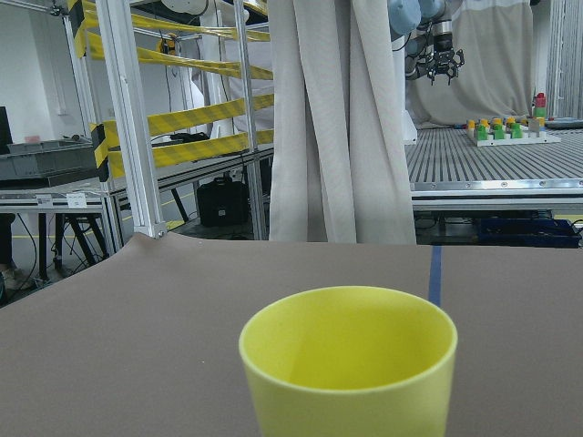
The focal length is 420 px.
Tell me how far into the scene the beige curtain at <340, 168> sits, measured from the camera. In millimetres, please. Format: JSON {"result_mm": 995}
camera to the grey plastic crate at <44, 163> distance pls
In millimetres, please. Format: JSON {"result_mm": 1581}
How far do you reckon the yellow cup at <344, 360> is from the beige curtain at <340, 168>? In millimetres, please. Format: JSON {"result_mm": 827}
